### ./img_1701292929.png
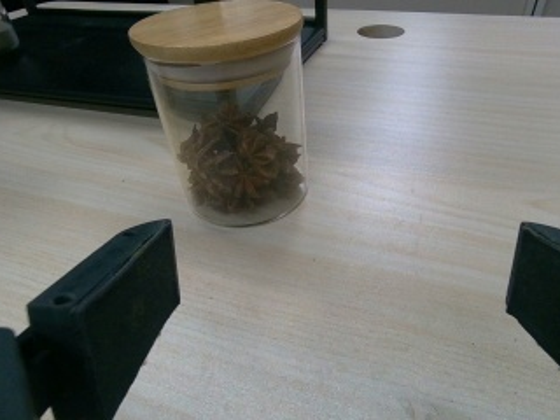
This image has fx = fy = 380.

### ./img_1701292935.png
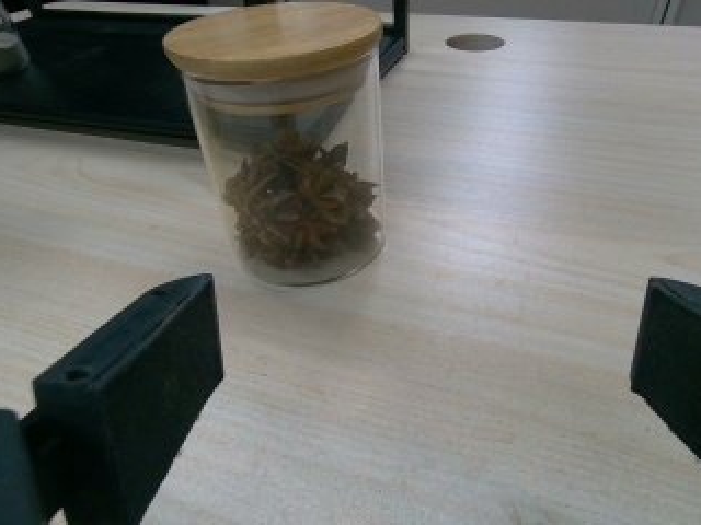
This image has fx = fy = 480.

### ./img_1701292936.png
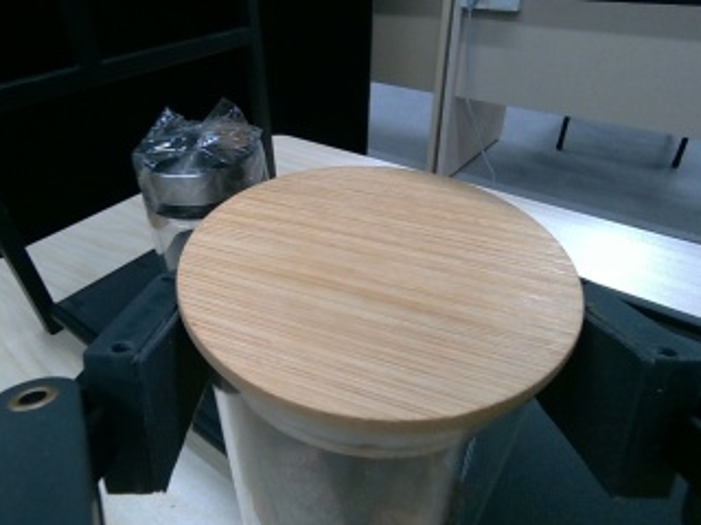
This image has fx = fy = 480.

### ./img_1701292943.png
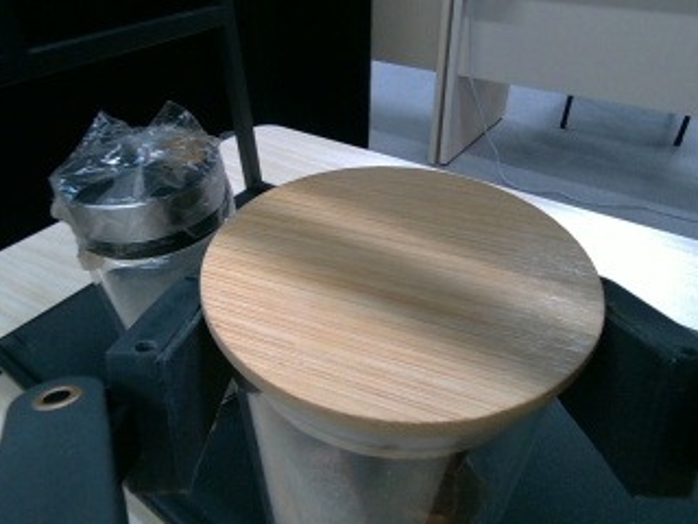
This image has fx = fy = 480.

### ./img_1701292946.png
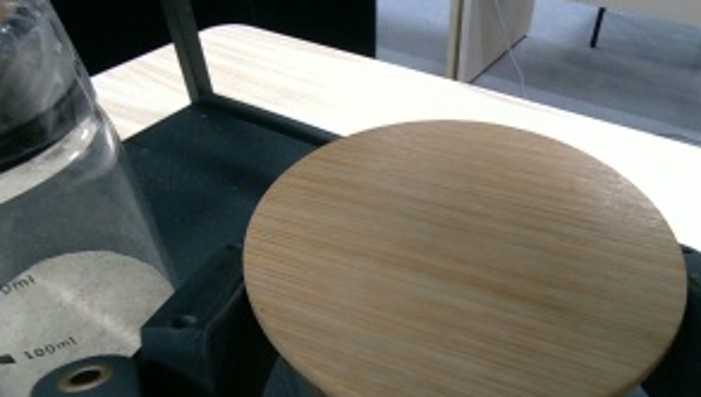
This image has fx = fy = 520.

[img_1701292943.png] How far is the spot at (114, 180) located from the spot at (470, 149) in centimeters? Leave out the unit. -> 184.7
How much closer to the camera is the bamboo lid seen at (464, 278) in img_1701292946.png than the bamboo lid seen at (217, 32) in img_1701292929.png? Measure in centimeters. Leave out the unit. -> 7.7
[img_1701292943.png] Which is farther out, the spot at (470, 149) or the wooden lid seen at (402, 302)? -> spot at (470, 149)
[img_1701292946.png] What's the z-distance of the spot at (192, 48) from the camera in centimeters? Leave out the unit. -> 28.2
